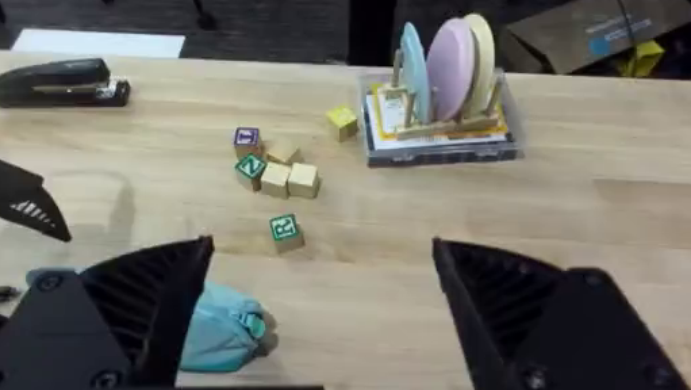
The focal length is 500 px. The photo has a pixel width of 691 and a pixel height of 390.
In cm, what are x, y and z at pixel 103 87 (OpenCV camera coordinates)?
(-33.6, -14.9, 67.2)

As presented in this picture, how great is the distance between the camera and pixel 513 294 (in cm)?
14.2

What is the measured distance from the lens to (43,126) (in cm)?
65.9

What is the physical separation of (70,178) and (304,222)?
0.308 metres

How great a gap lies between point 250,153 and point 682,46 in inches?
60.19

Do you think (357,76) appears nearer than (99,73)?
No

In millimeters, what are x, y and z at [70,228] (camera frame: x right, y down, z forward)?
(-329, 40, 575)

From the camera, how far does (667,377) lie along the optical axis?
0.357 feet

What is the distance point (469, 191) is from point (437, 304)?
0.153 m

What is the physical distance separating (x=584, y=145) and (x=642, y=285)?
0.191m

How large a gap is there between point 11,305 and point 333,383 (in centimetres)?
36.3

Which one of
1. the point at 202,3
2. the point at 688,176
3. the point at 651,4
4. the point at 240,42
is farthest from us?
the point at 202,3

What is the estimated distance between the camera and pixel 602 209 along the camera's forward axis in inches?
23.78

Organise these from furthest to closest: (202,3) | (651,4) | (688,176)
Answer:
(202,3)
(651,4)
(688,176)

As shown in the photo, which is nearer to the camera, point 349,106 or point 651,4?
point 349,106

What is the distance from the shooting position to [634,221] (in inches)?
23.46

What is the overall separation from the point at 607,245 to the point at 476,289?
506 millimetres

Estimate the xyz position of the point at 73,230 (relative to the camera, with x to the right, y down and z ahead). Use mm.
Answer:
(-324, 43, 573)

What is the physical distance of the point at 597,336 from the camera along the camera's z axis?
12.0cm

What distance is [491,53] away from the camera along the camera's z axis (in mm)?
529

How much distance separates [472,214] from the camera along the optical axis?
59.7cm

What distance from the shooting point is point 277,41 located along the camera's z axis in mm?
2005

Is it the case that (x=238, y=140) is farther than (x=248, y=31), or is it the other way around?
(x=248, y=31)
